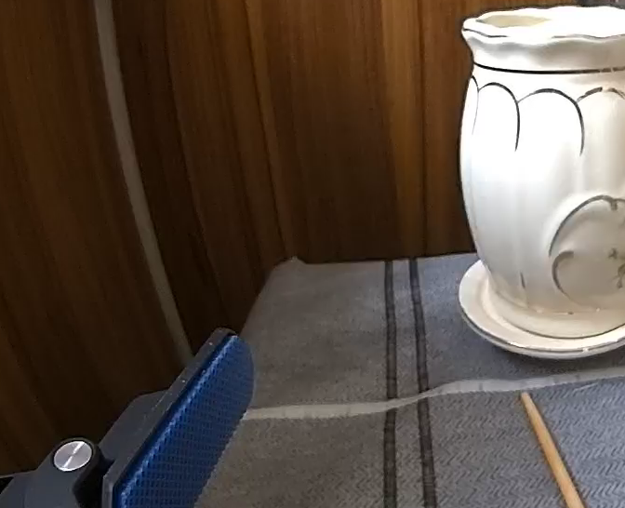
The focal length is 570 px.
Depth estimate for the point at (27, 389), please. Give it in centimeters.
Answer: Approximately 33.9 centimeters.
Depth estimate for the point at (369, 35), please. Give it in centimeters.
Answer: Approximately 47.3 centimeters.
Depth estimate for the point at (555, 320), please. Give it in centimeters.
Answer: Approximately 23.2 centimeters.
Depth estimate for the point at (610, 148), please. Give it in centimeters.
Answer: Approximately 18.1 centimeters.
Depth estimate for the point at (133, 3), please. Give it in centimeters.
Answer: Approximately 47.4 centimeters.
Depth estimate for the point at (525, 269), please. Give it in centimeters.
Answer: Approximately 22.0 centimeters.
